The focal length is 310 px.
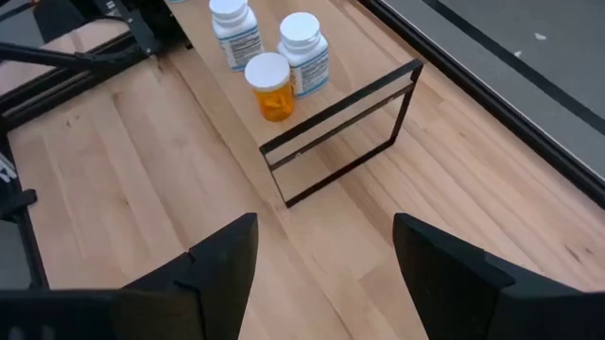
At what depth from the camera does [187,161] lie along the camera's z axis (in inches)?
20.44

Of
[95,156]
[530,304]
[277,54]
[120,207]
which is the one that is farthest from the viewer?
[95,156]

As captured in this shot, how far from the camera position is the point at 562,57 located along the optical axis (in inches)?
60.17

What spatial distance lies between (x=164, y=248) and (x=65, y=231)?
17.4 cm

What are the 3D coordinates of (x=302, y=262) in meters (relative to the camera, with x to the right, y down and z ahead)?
(0.004, 0.127, 0.437)

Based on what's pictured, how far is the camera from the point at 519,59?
1.54 meters

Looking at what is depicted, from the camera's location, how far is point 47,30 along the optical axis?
68.3cm

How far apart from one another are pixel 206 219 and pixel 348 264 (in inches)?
8.79

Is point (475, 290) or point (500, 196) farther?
point (500, 196)

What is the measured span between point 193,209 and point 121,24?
0.48 m

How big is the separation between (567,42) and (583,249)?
169.8 cm

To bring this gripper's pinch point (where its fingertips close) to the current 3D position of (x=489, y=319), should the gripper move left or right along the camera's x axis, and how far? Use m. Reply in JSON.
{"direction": "right", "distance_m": 0.027}

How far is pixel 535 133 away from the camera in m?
0.47

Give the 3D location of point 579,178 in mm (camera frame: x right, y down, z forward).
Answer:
(398, 10, 436)

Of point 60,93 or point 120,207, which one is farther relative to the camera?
point 60,93

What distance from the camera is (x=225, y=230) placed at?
8.9cm

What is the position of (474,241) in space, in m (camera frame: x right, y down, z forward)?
(0.243, 0.097, 0.427)

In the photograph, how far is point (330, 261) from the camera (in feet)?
1.42

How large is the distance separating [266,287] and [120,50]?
1.828 ft

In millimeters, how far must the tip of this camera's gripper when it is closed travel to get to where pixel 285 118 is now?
263

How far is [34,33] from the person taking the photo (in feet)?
2.24

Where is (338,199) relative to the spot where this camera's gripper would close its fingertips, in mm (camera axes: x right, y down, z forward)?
(48, 23, 359)

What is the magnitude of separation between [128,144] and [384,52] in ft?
1.48

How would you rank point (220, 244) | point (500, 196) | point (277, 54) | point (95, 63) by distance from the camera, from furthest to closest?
point (95, 63) → point (500, 196) → point (277, 54) → point (220, 244)

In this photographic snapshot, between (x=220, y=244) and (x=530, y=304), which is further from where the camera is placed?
(x=220, y=244)

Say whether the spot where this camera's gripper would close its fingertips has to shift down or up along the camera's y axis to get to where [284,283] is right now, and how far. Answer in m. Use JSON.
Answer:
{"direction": "down", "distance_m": 0.136}

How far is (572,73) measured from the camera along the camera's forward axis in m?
1.49
